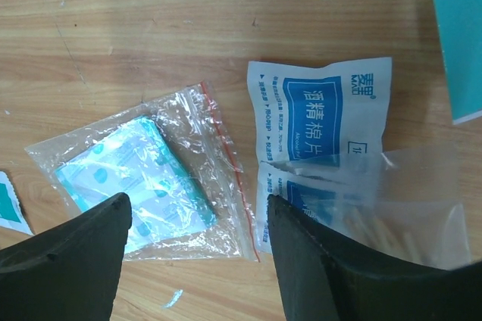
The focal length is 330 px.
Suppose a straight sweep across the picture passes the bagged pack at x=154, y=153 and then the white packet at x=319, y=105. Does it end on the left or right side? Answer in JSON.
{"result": "right"}
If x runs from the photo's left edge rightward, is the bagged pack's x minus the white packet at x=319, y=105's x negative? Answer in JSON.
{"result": "yes"}
